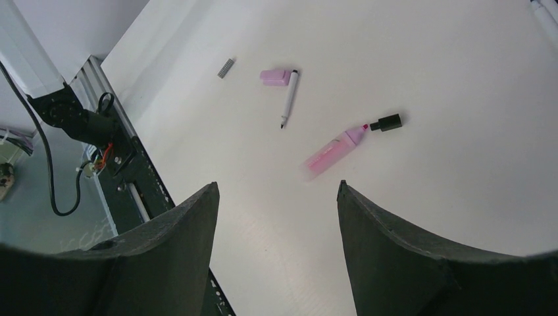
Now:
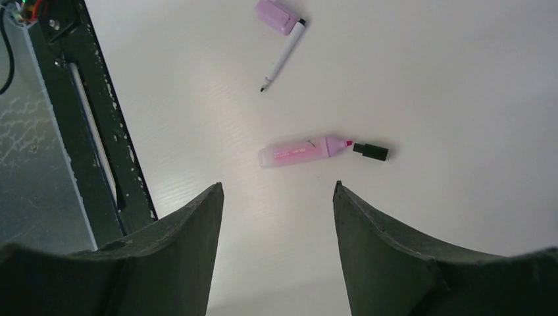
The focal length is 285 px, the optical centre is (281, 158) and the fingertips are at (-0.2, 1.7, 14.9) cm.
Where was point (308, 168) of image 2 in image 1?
[343, 165]
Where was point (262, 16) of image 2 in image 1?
[266, 81]
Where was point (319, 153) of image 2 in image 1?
[345, 145]
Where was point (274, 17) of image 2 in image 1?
[274, 76]
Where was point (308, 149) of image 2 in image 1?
[334, 145]
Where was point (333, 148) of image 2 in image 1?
[354, 135]
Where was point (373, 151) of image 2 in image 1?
[387, 122]
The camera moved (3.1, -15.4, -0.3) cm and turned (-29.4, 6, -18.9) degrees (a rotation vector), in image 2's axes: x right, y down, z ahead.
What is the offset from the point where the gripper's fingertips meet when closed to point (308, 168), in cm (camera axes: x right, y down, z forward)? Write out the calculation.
In image 1: (343, 165)
Lens distortion: small
With the camera's turn undone = (343, 165) rotated by (29.4, -6, 18.9) degrees = (337, 29)
Shift in y = 29 - 168 = -139 px
Pixels from centre = 29 - 158 = -129 px
Depth = (focal length * move down - pixels from centre * move ahead) / shift = (285 * (-15.4) - (-129) * (-0.3)) / (-139) = (-4389 - 38.7) / (-139) = -4427.7 / (-139) = 31.9 cm
Right of the camera = (x - centre x) * depth / focal length = (308 - 281) * 31.9 / 285 = 3.0 cm
Down from the camera = (y - centre y) * depth / focal length = (168 - 158) * 31.9 / 285 = 1.1 cm
Offset = (right, down, depth) - fingertips = (3.0, 1.1, 31.9) - (-0.2, 1.7, 14.9) = (3.2, -0.6, 17.0) cm
Between the fingers? no
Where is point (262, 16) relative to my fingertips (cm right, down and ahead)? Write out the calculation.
In image 1: (266, 81)
Lens distortion: small
With the camera's turn undone = (266, 81) rotated by (29.4, -6, 18.9) degrees = (291, -128)
Shift in y = -128 - 16 = -144 px
Pixels from centre = -128 - 158 = -286 px
Depth = (focal length * move down - pixels from centre * move ahead) / shift = (285 * (-15.4) - (-286) * (-0.3)) / (-144) = (-4389 - 85.8) / (-144) = -4474.8 / (-144) = 31.1 cm
Right of the camera = (x - centre x) * depth / focal length = (262 - 281) * 31.1 / 285 = -2.1 cm
Down from the camera = (y - centre y) * depth / focal length = (16 - 158) * 31.1 / 285 = -15.5 cm
Offset = (right, down, depth) - fingertips = (-2.1, -15.5, 31.1) - (-0.2, 1.7, 14.9) = (-1.9, -17.2, 16.2) cm
Between the fingers? no
